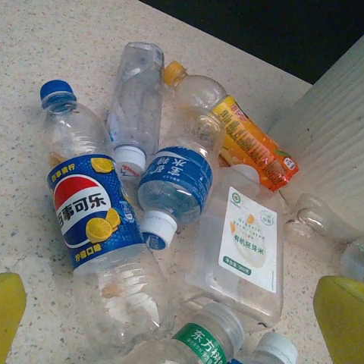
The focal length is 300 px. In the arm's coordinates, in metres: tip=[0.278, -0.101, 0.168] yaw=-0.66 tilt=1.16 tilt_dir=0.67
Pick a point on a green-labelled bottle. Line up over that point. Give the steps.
Green-labelled bottle: at (202, 341)
Going straight down, the gripper lands at: (63, 344)
Error right in the picture ~ 0.085 m
Error up in the picture ~ 0.004 m
Picture right, in the arm's axes = (cos(yaw), sin(yaw)) = (cos(-0.66), sin(-0.66)) = (0.790, -0.613)
Picture up, in the arm's axes = (-sin(yaw), cos(yaw)) = (0.613, 0.790)
Move = error right * picture right + error up * picture up = 0.085 * (0.790, -0.613) + 0.004 * (0.613, 0.790) = (0.070, -0.049) m
Goal = tip + move = (0.278, -0.101) + (0.070, -0.049) = (0.348, -0.150) m
Distance to move = sqrt(0.070**2 + (-0.049)**2) = 0.085 m
Lined up to begin with (within 0.02 m)? 0.085 >= 0.02, so no
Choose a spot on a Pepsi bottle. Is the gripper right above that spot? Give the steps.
Pepsi bottle: at (85, 208)
Going straight down, the gripper lands at: (63, 344)
Error right in the picture ~ -0.013 m (measured parallel to the ground, though from here the point appears right of the landing spot)
Error up in the picture ~ 0.079 m
Picture right, in the arm's axes = (cos(yaw), sin(yaw)) = (cos(-0.66), sin(-0.66)) = (0.790, -0.613)
Picture up, in the arm's axes = (-sin(yaw), cos(yaw)) = (0.613, 0.790)
Move = error right * picture right + error up * picture up = -0.013 * (0.790, -0.613) + 0.079 * (0.613, 0.790) = (0.038, 0.070) m
Goal = tip + move = (0.278, -0.101) + (0.038, 0.070) = (0.316, -0.031) m
Distance to move = sqrt(0.038**2 + 0.070**2) = 0.080 m
Lined up (within 0.02 m)? 0.080 >= 0.02, so no
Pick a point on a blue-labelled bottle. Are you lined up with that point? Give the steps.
Blue-labelled bottle: at (176, 182)
Going straight down, the gripper lands at: (63, 344)
Error right in the picture ~ 0.056 m
Error up in the picture ~ 0.120 m
Picture right, in the arm's axes = (cos(yaw), sin(yaw)) = (cos(-0.66), sin(-0.66)) = (0.790, -0.613)
Picture up, in the arm's axes = (-sin(yaw), cos(yaw)) = (0.613, 0.790)
Move = error right * picture right + error up * picture up = 0.056 * (0.790, -0.613) + 0.120 * (0.613, 0.790) = (0.118, 0.060) m
Goal = tip + move = (0.278, -0.101) + (0.118, 0.060) = (0.396, -0.041) m
Distance to move = sqrt(0.118**2 + 0.060**2) = 0.132 m
Lined up (within 0.02 m)? 0.132 >= 0.02, so no
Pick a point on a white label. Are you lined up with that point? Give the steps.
White label: at (244, 242)
Going straight down, the gripper lands at: (63, 344)
Error right in the picture ~ 0.130 m
Error up in the picture ~ 0.083 m
Picture right, in the arm's axes = (cos(yaw), sin(yaw)) = (cos(-0.66), sin(-0.66)) = (0.790, -0.613)
Picture up, in the arm's axes = (-sin(yaw), cos(yaw)) = (0.613, 0.790)
Move = error right * picture right + error up * picture up = 0.130 * (0.790, -0.613) + 0.083 * (0.613, 0.790) = (0.154, -0.014) m
Goal = tip + move = (0.278, -0.101) + (0.154, -0.014) = (0.432, -0.115) m
Distance to move = sqrt(0.154**2 + (-0.014)**2) = 0.155 m
Lined up (within 0.02 m)? 0.155 >= 0.02, so no
